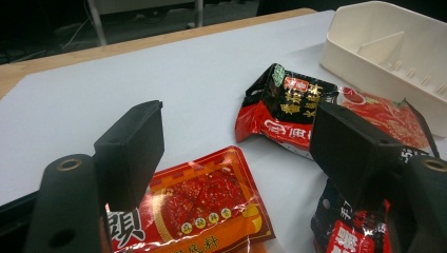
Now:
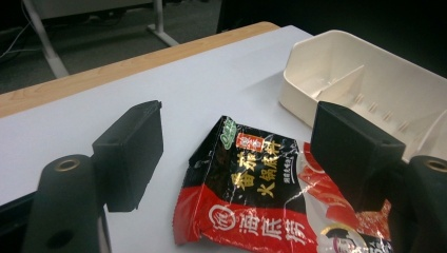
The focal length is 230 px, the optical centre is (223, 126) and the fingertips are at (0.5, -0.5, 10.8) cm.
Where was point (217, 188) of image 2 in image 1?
[270, 108]
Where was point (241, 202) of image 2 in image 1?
[290, 120]
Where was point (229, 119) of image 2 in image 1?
[279, 65]
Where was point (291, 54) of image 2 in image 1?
[334, 16]
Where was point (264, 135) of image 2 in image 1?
[308, 79]
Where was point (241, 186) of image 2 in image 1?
[289, 112]
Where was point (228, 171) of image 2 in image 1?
[278, 101]
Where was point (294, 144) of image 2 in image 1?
[335, 88]
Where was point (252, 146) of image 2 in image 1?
[298, 87]
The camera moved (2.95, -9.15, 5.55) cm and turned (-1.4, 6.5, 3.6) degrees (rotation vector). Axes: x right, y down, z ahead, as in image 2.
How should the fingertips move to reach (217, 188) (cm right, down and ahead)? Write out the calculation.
In image 1: (270, 108)
Lens distortion: small
Without the rotation = (270, 108) rotated by (1.4, -6.5, -3.6) degrees = (242, 101)
Disparity in y = 101 − 188 = -87 px
Pixels from centre = 101 − 126 = -25 px
Depth = (focal length × move down − pixels from centre × move ahead) ÷ disparity = (230 × (-9.15) − (-25) × 5.55) ÷ (-87) = (-2104.5 − (-138.75)) ÷ (-87) = -1965.75 ÷ (-87) = 22.6 cm
Right of the camera = (x − centre x) × depth ÷ focal length = (217 − 223) × 22.6 ÷ 230 = -0.6 cm
Down from the camera = (y − centre y) × depth ÷ focal length = (188 − 126) × 22.6 ÷ 230 = 6.1 cm
Offset = (right, down, depth) − fingertips = (-0.6, 6.1, 22.6) − (0.5, -0.5, 10.8) = (-1.1, 6.6, 11.8) cm
Between the fingers? no
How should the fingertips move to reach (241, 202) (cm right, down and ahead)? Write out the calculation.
In image 1: (290, 120)
Lens distortion: small
Without the rotation = (290, 120) rotated by (1.4, -6.5, -3.6) degrees = (262, 111)
Disparity in y = 111 − 202 = -91 px
Pixels from centre = 111 − 126 = -15 px
Depth = (focal length × move down − pixels from centre × move ahead) ÷ disparity = (230 × (-9.15) − (-15) × 5.55) ÷ (-91) = (-2104.5 − (-83.25)) ÷ (-91) = -2021.25 ÷ (-91) = 22.2 cm
Right of the camera = (x − centre x) × depth ÷ focal length = (241 − 223) × 22.2 ÷ 230 = 1.7 cm
Down from the camera = (y − centre y) × depth ÷ focal length = (202 − 126) × 22.2 ÷ 230 = 7.3 cm
Offset = (right, down, depth) − fingertips = (1.7, 7.3, 22.2) − (0.5, -0.5, 10.8) = (1.2, 7.8, 11.4) cm
Between the fingers? no
